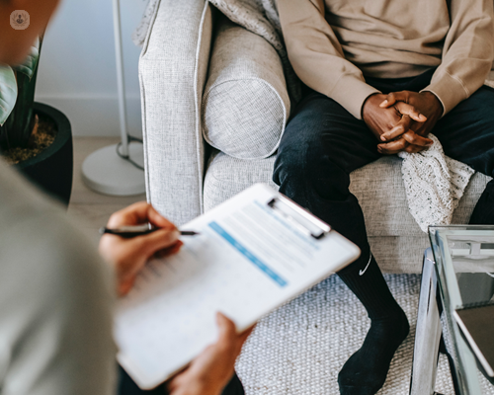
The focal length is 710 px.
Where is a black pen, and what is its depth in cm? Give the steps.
Location: (139, 231)
Opposite edges: (100, 230), (199, 233)
Apparent span = √((199 - 100)² + (233 - 230)²) = 99 px
Physical span ≈ 12.5 cm
Distance = focal length · physical span / apparent span = 710 · 12.5 / 99 = 89.6 cm
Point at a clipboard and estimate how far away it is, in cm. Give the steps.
Location: (223, 280)
Opposite edges: (119, 352), (316, 217)
Apparent span = √((316 - 119)² + (352 - 217)²) = 239 px
Physical span ≈ 30.0 cm
Distance = focal length · physical span / apparent span = 710 · 30.0 / 239 = 89.1 cm
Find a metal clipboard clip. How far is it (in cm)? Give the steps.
Location: (299, 217)
Opposite edges: (271, 199), (325, 234)
Apparent span = √((325 - 271)² + (234 - 199)²) = 64 px
Physical span ≈ 8.7 cm
Distance = focal length · physical span / apparent span = 710 · 8.7 / 64 = 96.5 cm
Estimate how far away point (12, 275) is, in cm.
61.2
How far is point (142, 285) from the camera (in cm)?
87.3
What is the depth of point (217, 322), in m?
0.854
